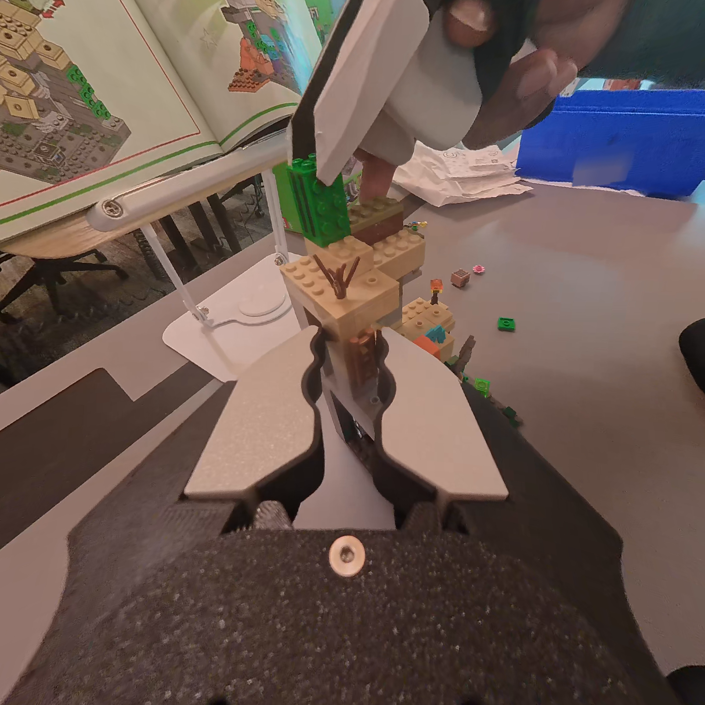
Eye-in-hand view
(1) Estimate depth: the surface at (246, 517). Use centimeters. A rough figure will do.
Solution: Around 6 cm.
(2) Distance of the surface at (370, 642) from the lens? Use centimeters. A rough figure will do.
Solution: I'd say 4 cm.
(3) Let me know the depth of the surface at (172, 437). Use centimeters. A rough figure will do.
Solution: About 7 cm.
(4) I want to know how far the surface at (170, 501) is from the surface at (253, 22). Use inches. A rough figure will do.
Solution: 13 in or so.
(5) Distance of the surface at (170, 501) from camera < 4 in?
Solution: yes
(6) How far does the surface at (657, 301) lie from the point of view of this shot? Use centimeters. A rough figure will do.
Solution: Maybe 32 cm.
